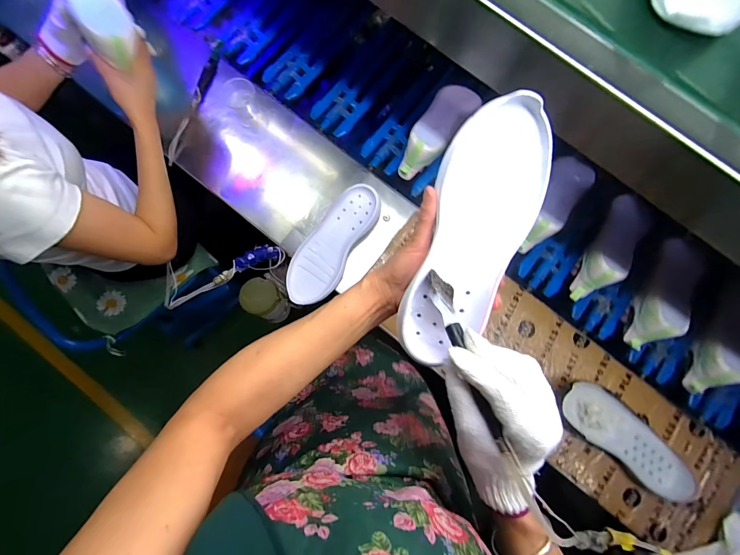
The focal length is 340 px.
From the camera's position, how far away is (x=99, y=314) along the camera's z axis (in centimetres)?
83.7

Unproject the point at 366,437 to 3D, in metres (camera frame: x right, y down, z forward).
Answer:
(-0.003, 0.187, 0.397)

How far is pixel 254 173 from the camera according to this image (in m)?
1.125

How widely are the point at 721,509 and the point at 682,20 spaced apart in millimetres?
736

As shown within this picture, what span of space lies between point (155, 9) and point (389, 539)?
3.754ft

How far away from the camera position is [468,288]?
34.4 cm

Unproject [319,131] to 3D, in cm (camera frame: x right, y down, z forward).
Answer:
(-10.5, -30.5, 71.0)

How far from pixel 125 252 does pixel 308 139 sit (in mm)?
407

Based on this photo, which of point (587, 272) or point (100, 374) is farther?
point (100, 374)

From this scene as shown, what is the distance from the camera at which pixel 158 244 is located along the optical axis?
580mm

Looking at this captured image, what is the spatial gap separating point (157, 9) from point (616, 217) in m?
1.135

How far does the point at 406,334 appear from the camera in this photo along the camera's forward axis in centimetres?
33.8

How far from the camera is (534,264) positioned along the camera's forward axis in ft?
2.253

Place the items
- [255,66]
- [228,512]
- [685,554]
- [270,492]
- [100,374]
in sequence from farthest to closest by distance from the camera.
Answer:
[100,374] > [255,66] > [685,554] > [270,492] > [228,512]

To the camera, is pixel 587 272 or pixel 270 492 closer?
pixel 270 492

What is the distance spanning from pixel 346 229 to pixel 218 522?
502 mm

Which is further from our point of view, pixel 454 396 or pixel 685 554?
pixel 685 554

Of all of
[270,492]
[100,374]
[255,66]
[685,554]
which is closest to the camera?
[270,492]

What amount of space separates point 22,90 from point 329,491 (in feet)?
2.653

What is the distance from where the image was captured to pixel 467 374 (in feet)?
0.916

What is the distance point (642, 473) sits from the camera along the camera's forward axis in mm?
573

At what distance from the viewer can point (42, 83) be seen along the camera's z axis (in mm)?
595

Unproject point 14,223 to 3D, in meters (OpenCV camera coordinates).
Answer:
(-0.413, -0.062, 0.394)
